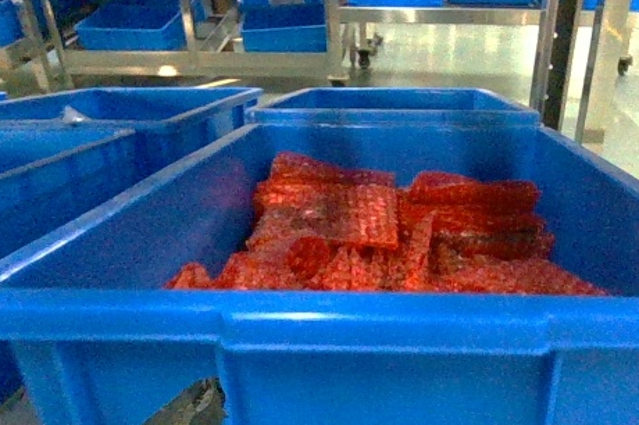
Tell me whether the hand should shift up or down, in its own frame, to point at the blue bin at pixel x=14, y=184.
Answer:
down
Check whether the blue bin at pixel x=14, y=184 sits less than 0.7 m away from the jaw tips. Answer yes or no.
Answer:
yes
